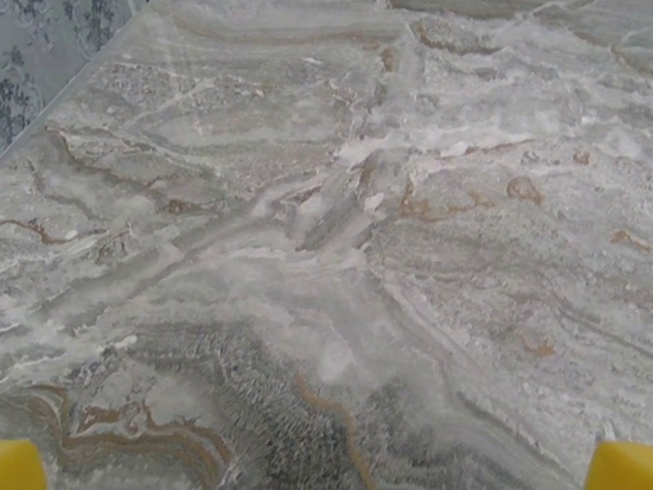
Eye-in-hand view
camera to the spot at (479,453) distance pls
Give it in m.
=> 0.156 m.
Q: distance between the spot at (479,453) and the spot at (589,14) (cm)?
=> 26.9 cm.
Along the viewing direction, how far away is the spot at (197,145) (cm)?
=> 25.7 cm.
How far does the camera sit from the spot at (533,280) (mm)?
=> 196 mm.
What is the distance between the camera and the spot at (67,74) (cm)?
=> 38.6 cm.
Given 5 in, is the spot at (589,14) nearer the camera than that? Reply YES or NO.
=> NO.
